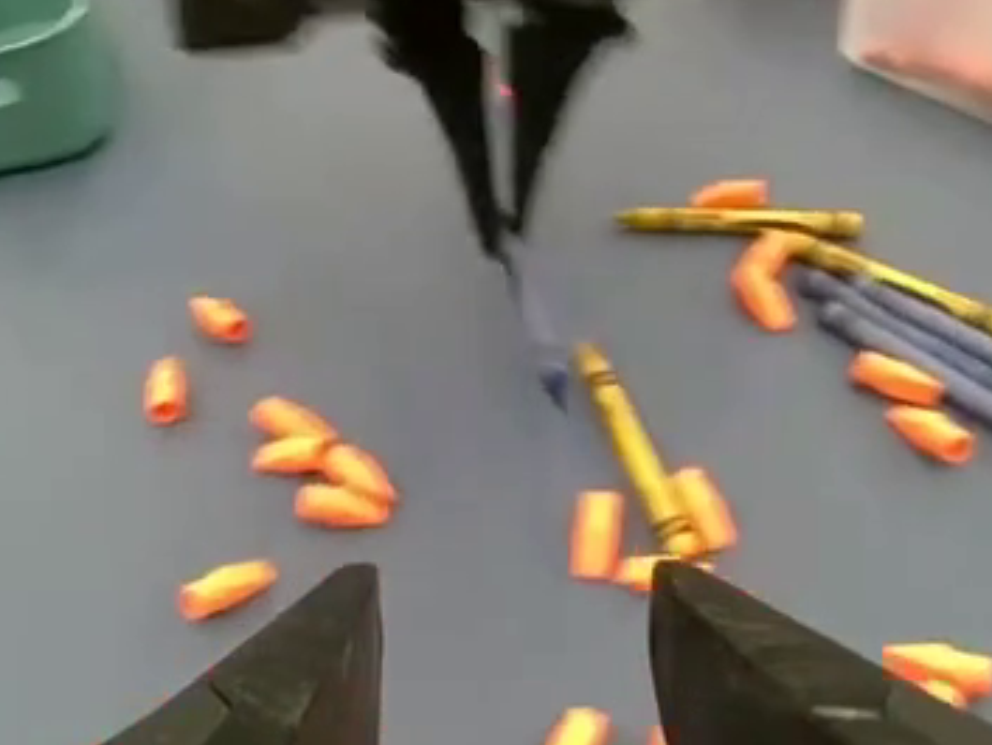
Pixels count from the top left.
**Which of the yellow crayon seen at (630,439) or the grey-blue crayon seen at (847,324) survives longer if the picture is cropped downward from its top?
[A] the grey-blue crayon
[B] the yellow crayon**
[B]

**Swiping the grey-blue crayon seen at (847,324) away from the gripper: right or left, from the camera's view?
[A] right
[B] left**
[A]

**Which direction should the grey-blue crayon seen at (847,324) be nudged, left or right, to bring it sideways toward the yellow crayon seen at (630,439) in the picture?
[A] left
[B] right**
[A]

**In a mirror-image copy of the picture, is the orange crayon seen at (243,580) farther left than the yellow crayon seen at (630,439)?
[A] yes
[B] no**
[B]

